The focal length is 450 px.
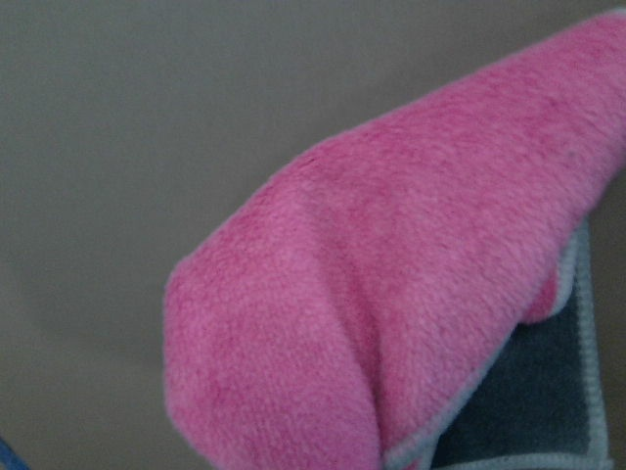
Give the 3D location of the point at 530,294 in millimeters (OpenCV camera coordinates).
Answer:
(65, 18, 136)

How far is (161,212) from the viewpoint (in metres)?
0.171

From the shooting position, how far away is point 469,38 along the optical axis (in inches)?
6.01

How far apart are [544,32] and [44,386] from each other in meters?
0.237

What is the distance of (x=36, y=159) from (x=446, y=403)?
16.4 cm

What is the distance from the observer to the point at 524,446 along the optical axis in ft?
0.523

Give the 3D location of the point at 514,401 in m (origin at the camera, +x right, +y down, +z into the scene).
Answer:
(0.071, 0.060, 0.161)

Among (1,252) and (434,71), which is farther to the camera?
(1,252)

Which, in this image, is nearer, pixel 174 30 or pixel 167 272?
pixel 174 30

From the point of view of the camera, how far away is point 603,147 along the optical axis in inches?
5.25

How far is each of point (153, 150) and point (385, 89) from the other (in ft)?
0.283

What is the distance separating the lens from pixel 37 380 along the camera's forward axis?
0.627ft

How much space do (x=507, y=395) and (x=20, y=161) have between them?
0.645 feet

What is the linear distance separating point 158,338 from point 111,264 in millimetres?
35

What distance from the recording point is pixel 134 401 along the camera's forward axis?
0.193 m

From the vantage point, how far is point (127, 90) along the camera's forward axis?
0.522 feet

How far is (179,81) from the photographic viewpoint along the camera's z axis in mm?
158

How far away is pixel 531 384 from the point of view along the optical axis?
160 millimetres

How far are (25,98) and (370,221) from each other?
12.9 centimetres

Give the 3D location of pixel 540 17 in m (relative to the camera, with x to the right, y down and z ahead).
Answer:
(0.075, -0.072, 0.150)
